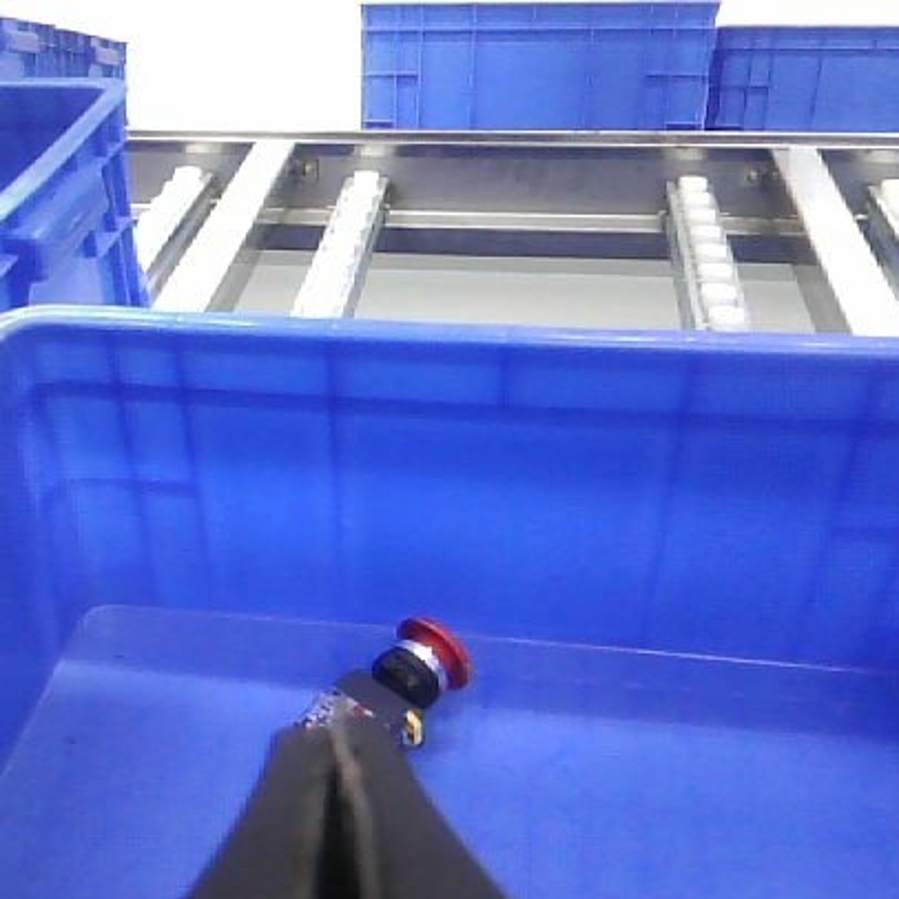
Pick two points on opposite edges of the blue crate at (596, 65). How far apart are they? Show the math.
Real span ≈ 42.0 cm
Edge pixels: (364, 64), (709, 64)
Span in pixels = 709 − 364 = 345 px
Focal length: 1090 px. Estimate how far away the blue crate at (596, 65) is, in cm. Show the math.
Distance = focal length × real span / span in pixels = 1090 × 42.0 / 345 = 132.7 cm
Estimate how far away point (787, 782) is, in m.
0.443
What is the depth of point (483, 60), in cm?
136.8
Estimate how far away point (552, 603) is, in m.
0.494
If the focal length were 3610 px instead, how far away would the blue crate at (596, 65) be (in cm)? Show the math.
Distance = focal length × real span / span in pixels = 3610 × 42.0 / 345 = 439.5 cm
